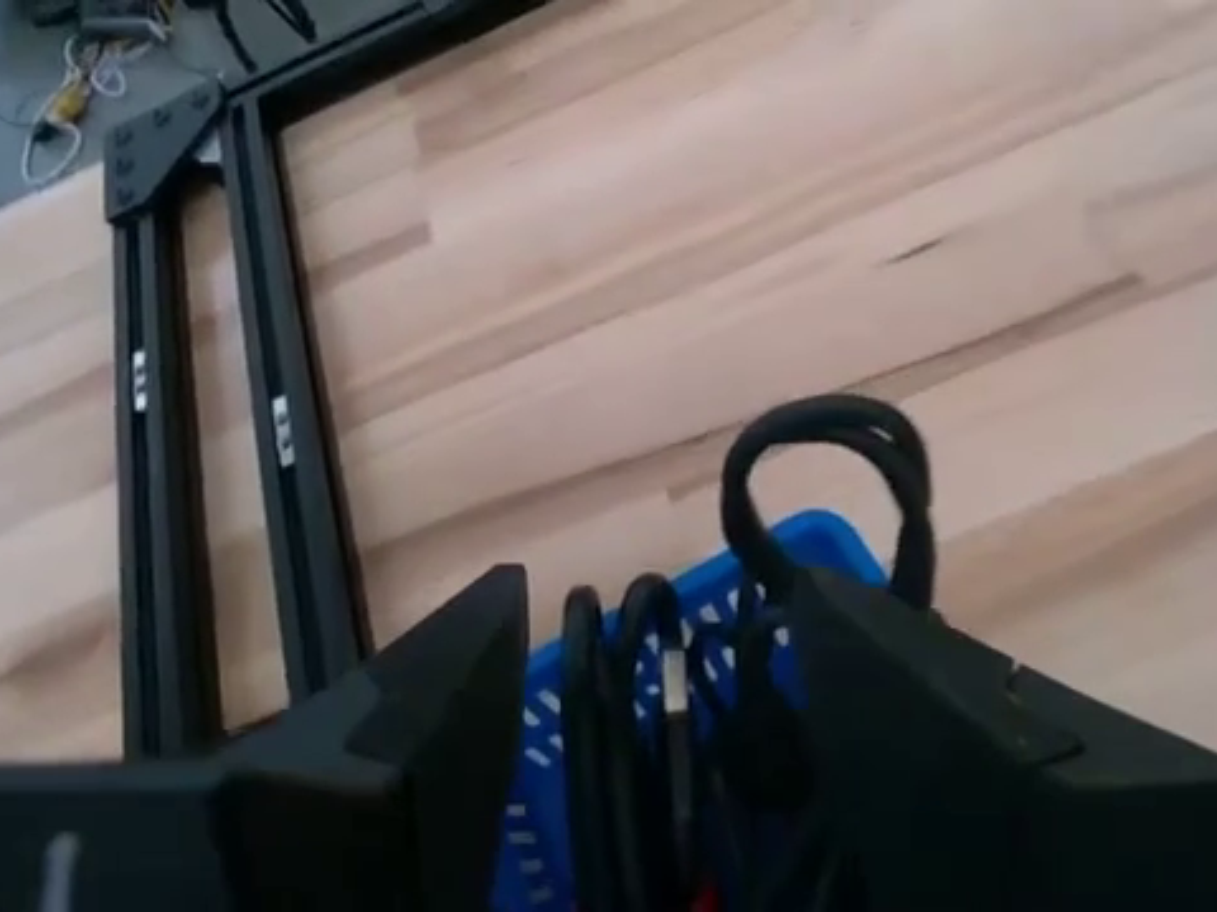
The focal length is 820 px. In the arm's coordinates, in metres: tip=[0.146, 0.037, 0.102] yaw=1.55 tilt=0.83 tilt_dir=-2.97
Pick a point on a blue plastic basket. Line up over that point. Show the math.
Blue plastic basket: at (815, 533)
Where the gripper would land: (713, 705)
Offset right in the picture ≈ 0.024 m
Offset up in the picture ≈ 0.033 m
Picture right, in the arm's axes = (cos(yaw), sin(yaw)) = (cos(1.55), sin(1.55)) = (0.021, 1.000)
Picture up, in the arm's axes = (-sin(yaw), cos(yaw)) = (-1.000, 0.021)
Move = offset right × picture right + offset up × picture up = 0.024 × (0.021, 1.000) + 0.033 × (-1.000, 0.021) = (-0.032, 0.025) m
Target = tip + move = (0.146, 0.037) + (-0.032, 0.025) = (0.114, 0.062) m
Length of the move = √((-0.032)² + 0.025²) = 0.041 m
Lined up before the move (within 0.02 m)? 0.041 ≥ 0.02, so no
